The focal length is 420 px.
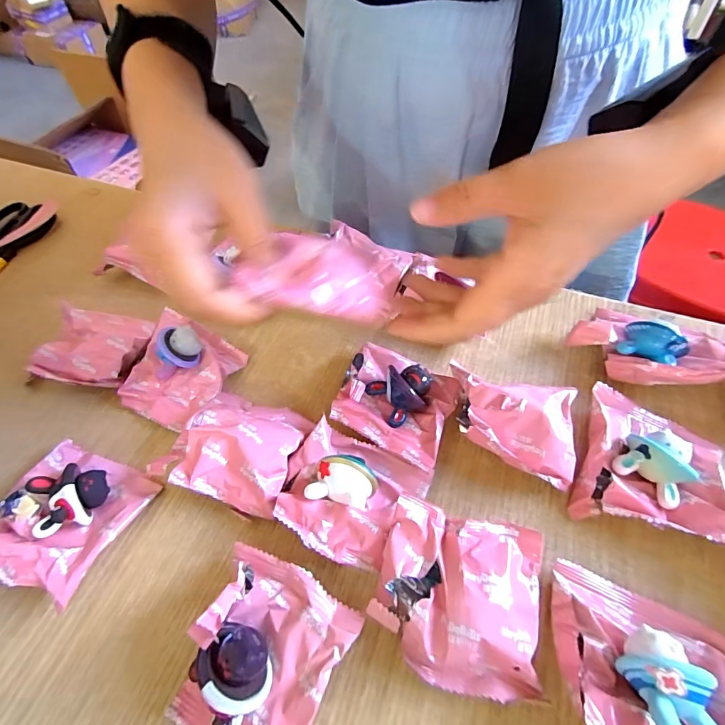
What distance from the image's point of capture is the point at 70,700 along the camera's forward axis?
20.1cm

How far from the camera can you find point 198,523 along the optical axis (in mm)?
242

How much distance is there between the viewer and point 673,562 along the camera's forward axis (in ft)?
0.761

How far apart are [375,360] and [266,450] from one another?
9.3 cm

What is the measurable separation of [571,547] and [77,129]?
110.4 centimetres

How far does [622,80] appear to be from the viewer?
0.999ft

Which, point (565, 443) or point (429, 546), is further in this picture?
point (565, 443)

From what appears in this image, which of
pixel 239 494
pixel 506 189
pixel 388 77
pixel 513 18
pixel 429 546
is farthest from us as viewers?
pixel 388 77

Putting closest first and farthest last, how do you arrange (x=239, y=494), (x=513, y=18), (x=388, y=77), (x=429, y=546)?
(x=429, y=546)
(x=239, y=494)
(x=513, y=18)
(x=388, y=77)

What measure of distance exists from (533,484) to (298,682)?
0.154 metres

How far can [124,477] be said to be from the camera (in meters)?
0.253

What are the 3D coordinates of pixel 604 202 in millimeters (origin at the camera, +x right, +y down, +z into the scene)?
(100, -68, 177)

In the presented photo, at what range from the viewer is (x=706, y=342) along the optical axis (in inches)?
11.19

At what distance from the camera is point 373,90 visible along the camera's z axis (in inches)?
12.68

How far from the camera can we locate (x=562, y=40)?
0.897ft

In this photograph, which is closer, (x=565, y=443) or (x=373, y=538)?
(x=373, y=538)

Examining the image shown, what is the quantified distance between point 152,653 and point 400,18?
41.4cm

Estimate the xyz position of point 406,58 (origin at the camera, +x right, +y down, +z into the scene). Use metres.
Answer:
(0.032, -0.223, 0.295)

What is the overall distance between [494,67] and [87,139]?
0.913m

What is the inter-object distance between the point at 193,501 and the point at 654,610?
24.1 cm

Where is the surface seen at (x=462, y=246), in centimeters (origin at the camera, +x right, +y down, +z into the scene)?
(11.2, -13.5, 48.1)

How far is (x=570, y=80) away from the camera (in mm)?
291

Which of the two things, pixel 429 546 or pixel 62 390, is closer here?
pixel 429 546
